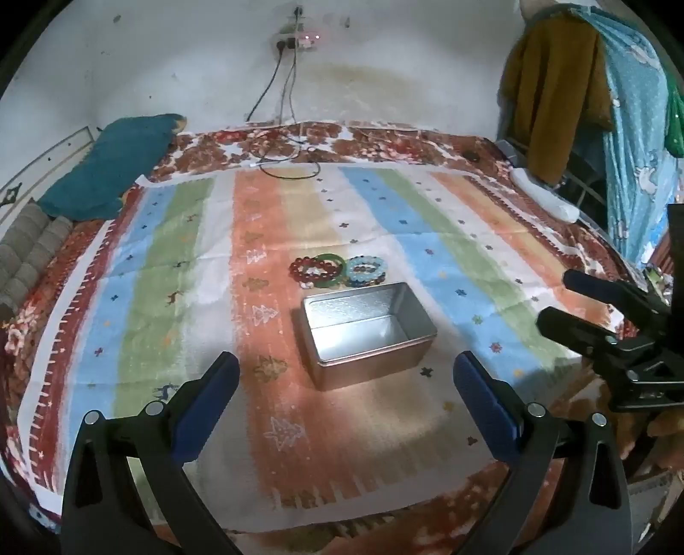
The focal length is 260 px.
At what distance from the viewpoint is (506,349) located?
0.348 metres

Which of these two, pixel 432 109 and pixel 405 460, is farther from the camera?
pixel 432 109

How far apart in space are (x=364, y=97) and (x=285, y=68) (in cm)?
36.4

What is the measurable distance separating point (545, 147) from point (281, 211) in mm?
1172

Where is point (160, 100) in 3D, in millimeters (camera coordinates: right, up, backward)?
(-762, 743, -675)

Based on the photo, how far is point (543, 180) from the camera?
892 mm

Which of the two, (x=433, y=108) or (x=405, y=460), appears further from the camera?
(x=433, y=108)

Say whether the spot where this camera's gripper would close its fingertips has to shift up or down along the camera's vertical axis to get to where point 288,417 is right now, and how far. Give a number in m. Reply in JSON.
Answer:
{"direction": "down", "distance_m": 0.110}

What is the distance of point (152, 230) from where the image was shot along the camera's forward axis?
45.7cm

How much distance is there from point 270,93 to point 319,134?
28.4 cm

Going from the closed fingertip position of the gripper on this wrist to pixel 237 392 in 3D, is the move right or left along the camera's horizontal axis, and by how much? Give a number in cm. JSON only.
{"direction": "left", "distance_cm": 12.2}

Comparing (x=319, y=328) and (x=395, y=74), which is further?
(x=395, y=74)

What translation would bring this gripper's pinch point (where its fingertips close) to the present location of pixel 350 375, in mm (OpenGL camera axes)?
(5, -68, -144)

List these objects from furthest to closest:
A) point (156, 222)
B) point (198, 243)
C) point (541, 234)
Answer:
point (541, 234) > point (156, 222) > point (198, 243)

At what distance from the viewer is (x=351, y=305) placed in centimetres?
33.6

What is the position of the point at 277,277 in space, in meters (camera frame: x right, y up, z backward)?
(-0.109, 0.006, -0.404)

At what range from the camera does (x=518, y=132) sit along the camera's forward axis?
100.5 centimetres

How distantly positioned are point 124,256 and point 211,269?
0.748 feet

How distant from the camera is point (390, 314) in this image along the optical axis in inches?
14.57

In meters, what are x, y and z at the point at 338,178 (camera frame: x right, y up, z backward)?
(-0.023, 0.296, -0.711)

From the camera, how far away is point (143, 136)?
0.615 meters

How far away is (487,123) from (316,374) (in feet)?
5.042

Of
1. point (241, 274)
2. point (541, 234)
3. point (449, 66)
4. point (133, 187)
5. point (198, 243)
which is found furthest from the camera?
point (449, 66)

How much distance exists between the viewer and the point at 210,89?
2.402 ft

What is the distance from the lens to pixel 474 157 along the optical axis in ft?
3.397

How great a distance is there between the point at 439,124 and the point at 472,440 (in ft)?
4.402

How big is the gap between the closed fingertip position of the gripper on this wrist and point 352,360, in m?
0.128
